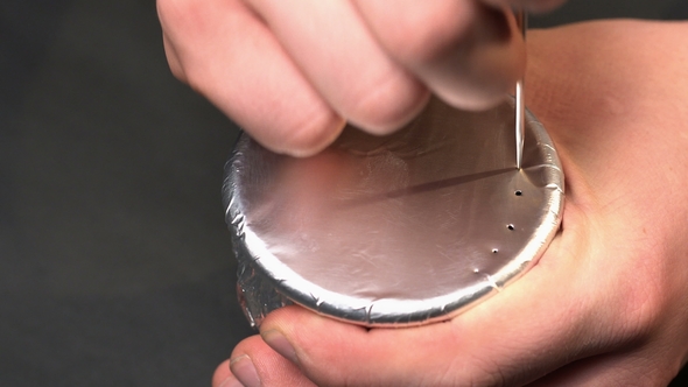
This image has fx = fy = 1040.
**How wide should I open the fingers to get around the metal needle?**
2 millimetres

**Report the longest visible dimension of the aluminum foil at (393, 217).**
73 millimetres

